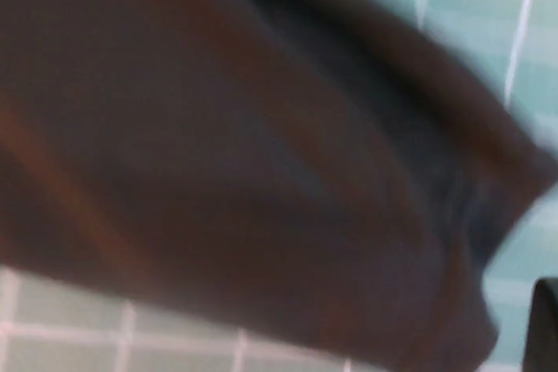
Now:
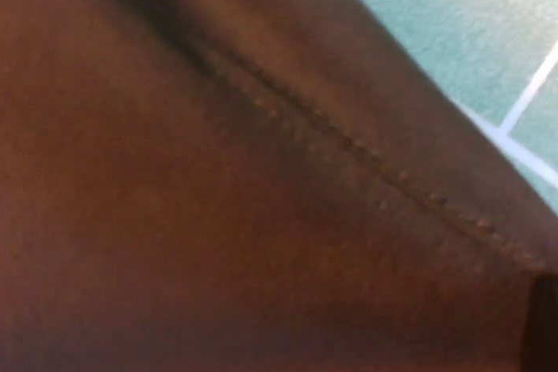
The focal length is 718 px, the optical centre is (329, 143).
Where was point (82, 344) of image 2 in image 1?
out of view
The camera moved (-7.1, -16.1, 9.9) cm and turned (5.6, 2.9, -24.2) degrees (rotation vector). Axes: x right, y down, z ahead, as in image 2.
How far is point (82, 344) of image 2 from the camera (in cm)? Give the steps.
In image 1: out of view, so can't triangulate
Estimated depth ≈ 14.7 cm
